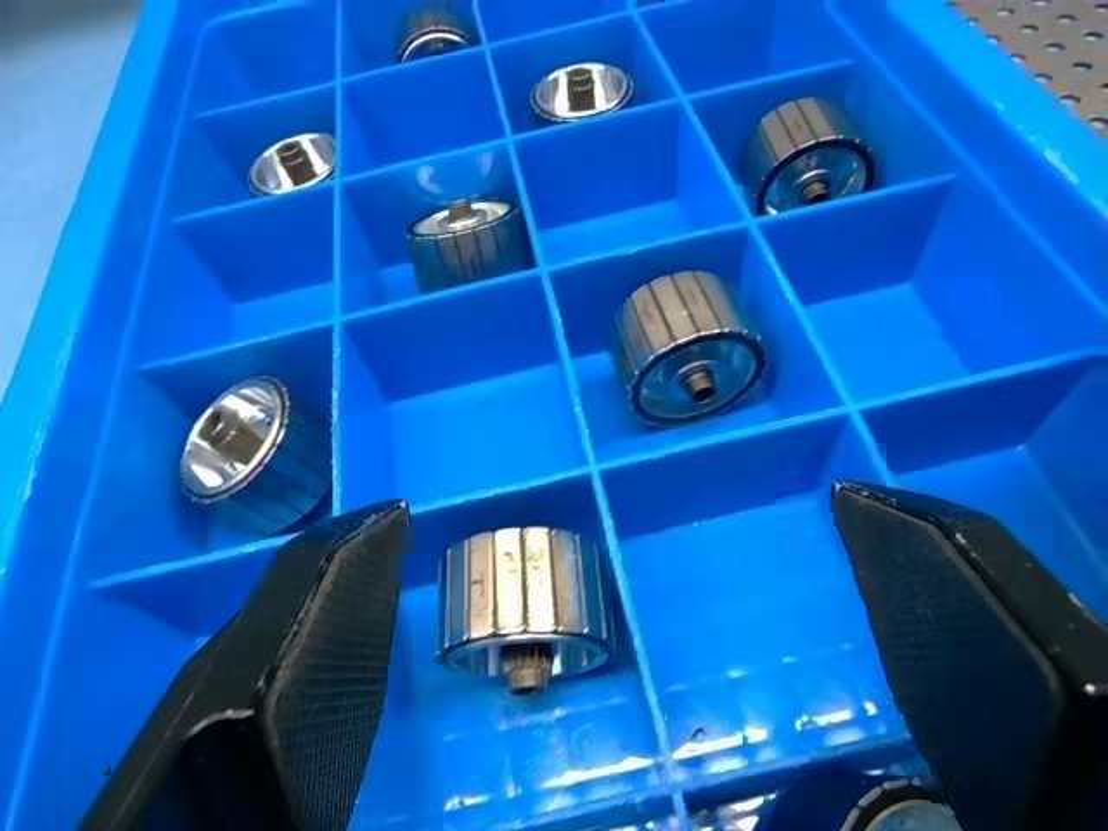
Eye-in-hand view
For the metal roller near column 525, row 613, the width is 0.031 m.
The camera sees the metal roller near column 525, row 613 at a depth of 0.119 m.
